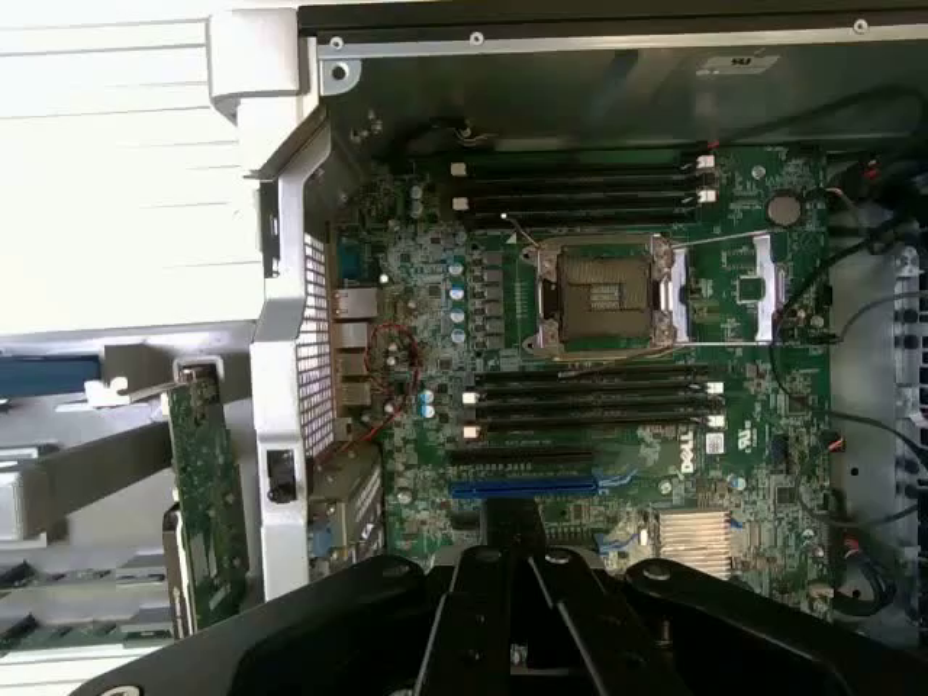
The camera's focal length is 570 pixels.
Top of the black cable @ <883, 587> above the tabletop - 0.7 in
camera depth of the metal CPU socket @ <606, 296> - 13.9 in
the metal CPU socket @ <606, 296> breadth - 2.2 in
